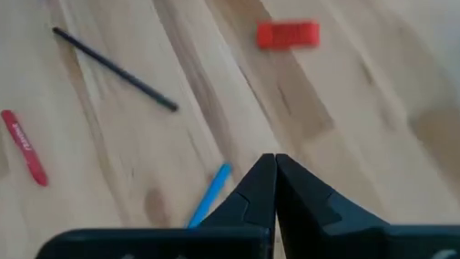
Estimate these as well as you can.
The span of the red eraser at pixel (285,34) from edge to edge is 21 millimetres.
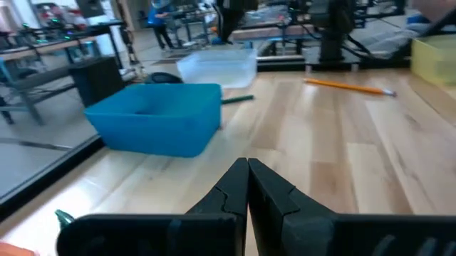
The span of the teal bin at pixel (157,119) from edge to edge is 198 millimetres.
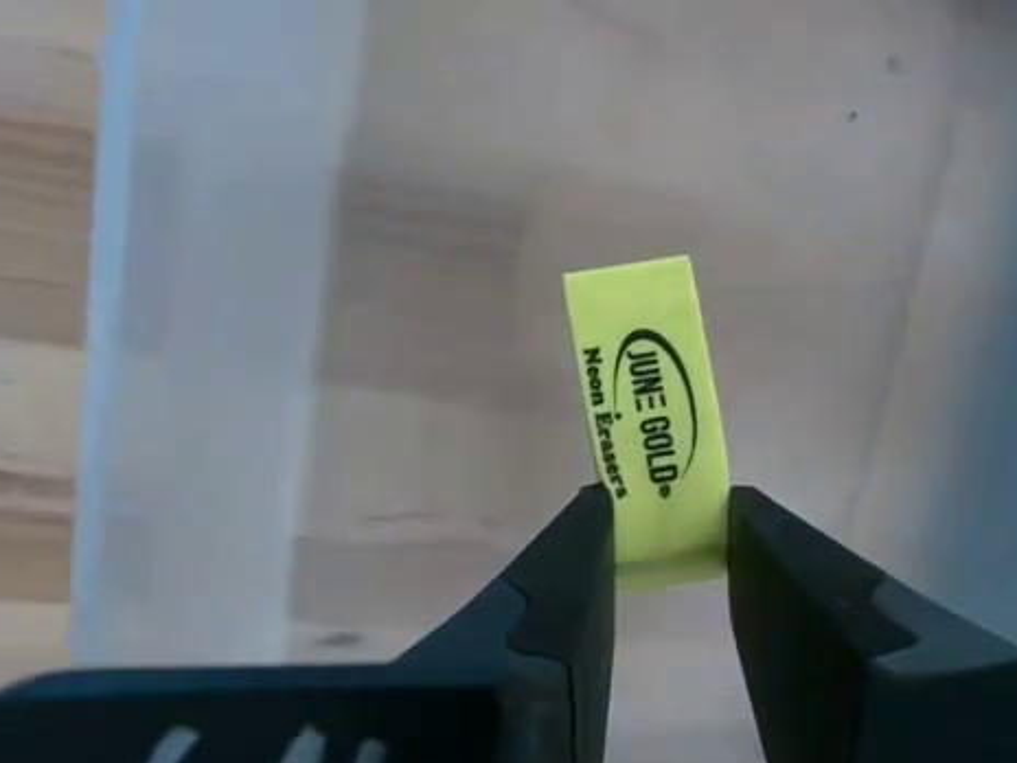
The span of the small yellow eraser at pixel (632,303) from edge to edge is 18 millimetres.
